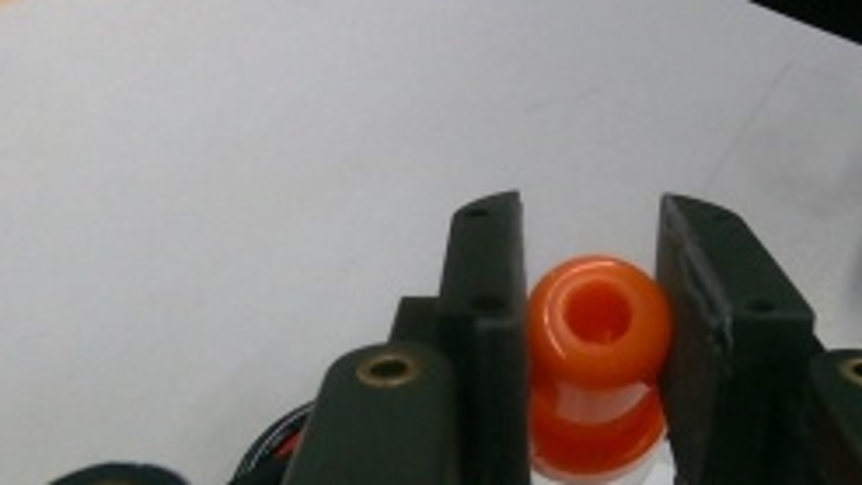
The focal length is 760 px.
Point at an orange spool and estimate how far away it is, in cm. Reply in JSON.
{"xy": [595, 312], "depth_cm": 10.0}
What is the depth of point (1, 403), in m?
0.201
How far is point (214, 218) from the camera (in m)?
0.260
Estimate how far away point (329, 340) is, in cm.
23.4
